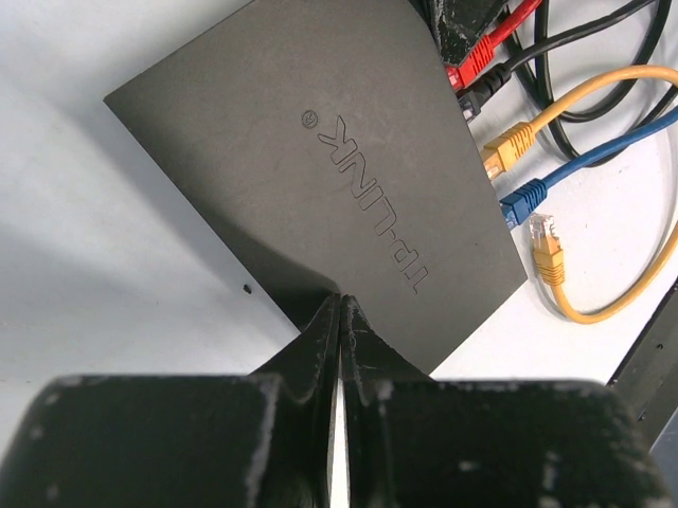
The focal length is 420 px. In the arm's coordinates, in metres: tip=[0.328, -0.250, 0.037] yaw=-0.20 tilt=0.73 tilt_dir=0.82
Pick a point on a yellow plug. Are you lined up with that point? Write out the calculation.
Yellow plug: at (502, 152)
Going straight down, the gripper lands at: (310, 284)
Gap right in the image ≈ 0.084 m
Gap up in the image ≈ 0.052 m
Image right, in the arm's axes = (cos(yaw), sin(yaw)) = (cos(-0.20), sin(-0.20)) = (0.980, -0.199)
Image up, in the arm's axes = (-sin(yaw), cos(yaw)) = (0.199, 0.980)
Move = gap right * image right + gap up * image up = 0.084 * (0.980, -0.199) + 0.052 * (0.199, 0.980) = (0.093, 0.034) m
New position = tip + move = (0.328, -0.250) + (0.093, 0.034) = (0.421, -0.216) m
Length of the move = sqrt(0.093^2 + 0.034^2) = 0.099 m
Lined up (within 0.02 m)? 0.099 >= 0.02, so no
